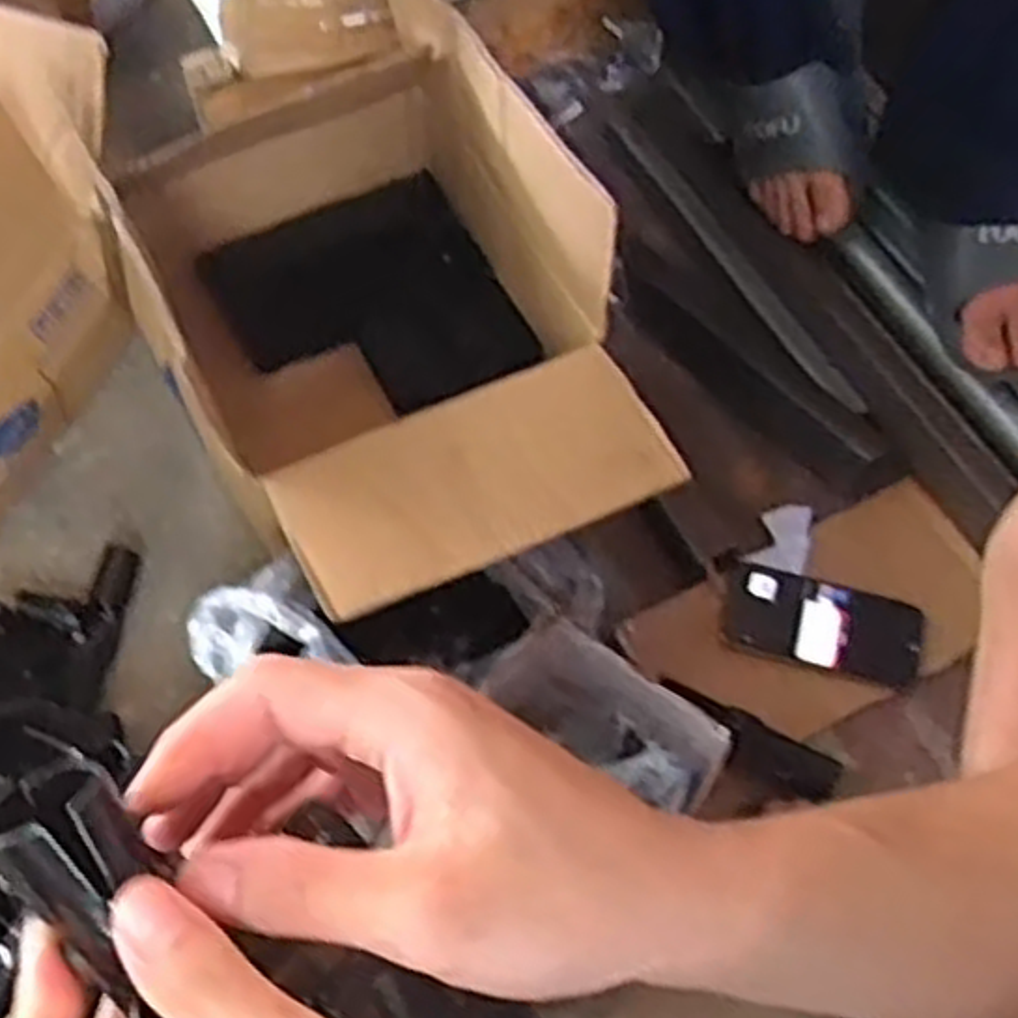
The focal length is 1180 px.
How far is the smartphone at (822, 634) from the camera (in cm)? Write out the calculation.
Edge pixels: (721, 601), (923, 652)
Actual size across the view ≈ 15.4 cm
Size in the image = √((923 − 721)² + (652 − 601)²) = 208 px
Distance from the camera = focal length × actual size ÷ size in the image = 1180 × 15.4 ÷ 208 = 87.4 cm
